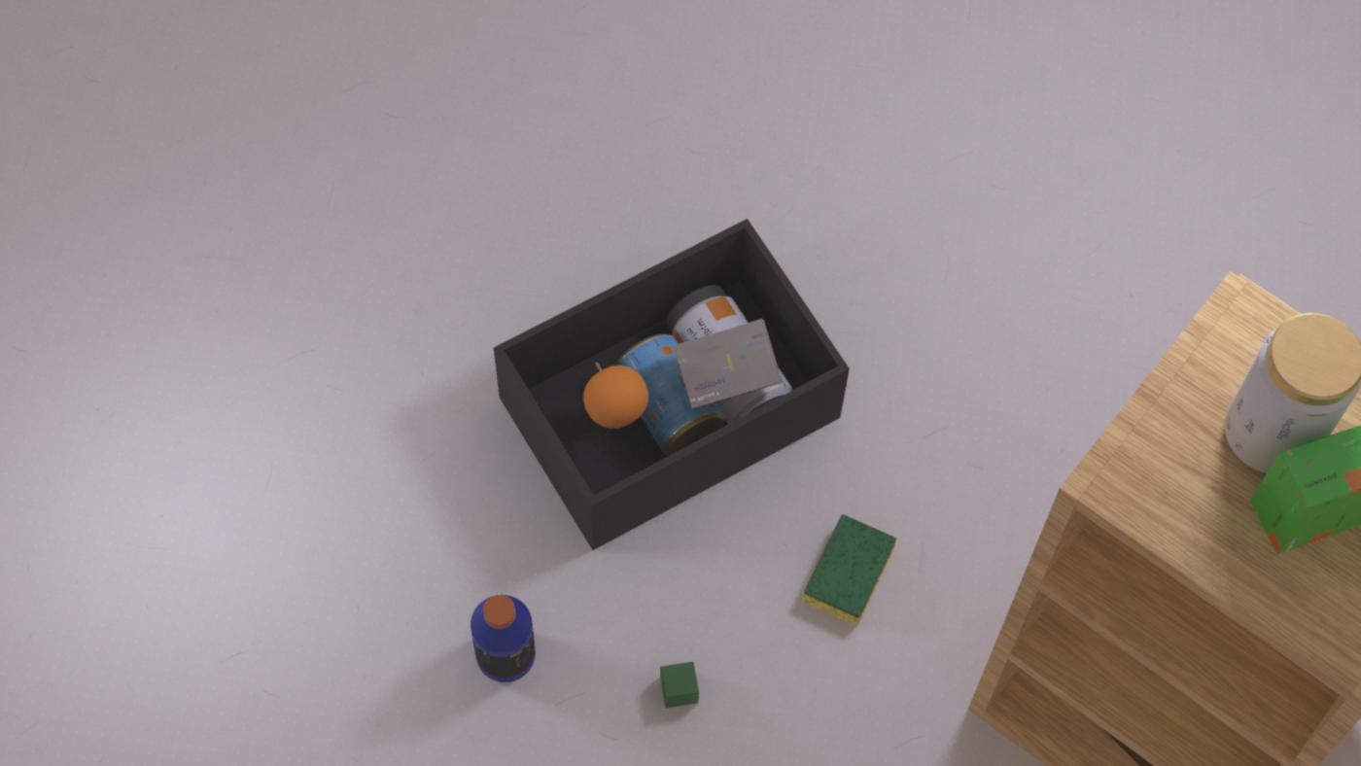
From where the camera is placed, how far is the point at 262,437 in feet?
8.20

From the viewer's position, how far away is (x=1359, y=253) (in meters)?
2.62

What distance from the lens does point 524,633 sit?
231.2 centimetres

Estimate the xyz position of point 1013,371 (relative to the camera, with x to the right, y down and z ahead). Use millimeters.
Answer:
(355, -12, 2549)

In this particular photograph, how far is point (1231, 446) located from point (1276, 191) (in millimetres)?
841

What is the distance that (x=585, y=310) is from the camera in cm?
244.2

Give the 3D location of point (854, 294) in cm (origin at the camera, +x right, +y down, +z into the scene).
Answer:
(18.8, -9.6, 258.6)

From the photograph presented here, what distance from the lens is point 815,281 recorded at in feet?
8.50

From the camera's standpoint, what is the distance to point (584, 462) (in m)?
2.49

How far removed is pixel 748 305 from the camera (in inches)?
101.35

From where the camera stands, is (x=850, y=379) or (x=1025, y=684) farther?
(x=850, y=379)

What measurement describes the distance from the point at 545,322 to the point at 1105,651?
2.141 feet

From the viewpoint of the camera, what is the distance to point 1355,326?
2.58 m

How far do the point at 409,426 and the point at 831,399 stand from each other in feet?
1.45

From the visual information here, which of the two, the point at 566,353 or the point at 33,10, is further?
the point at 33,10

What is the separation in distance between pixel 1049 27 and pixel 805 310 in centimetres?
53.4

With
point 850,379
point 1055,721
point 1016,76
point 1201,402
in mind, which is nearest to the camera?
point 1201,402

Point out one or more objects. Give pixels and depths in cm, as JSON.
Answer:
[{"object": "can", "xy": [669, 396], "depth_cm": 244.6}, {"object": "bottle", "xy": [503, 638], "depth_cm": 230.0}]
